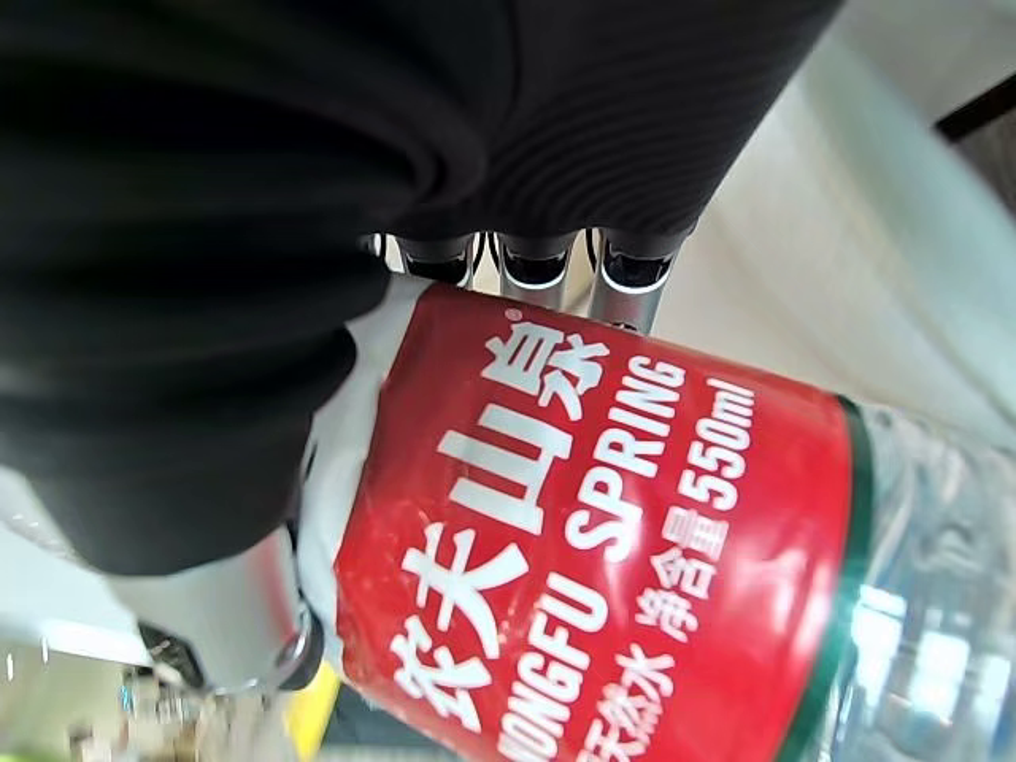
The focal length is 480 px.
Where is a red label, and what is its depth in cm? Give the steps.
Position in the image: (588, 564)
Opposite edges: (359, 493), (826, 620)
Size in the image = √((826 - 359)² + (620 - 493)²) = 484 px
Real size ≈ 7.2 cm
Depth = focal length × real size / size in the image = 480 × 7.2 / 484 = 7.1 cm
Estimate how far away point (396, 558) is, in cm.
7.8
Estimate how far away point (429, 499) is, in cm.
7.8
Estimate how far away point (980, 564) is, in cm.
6.6
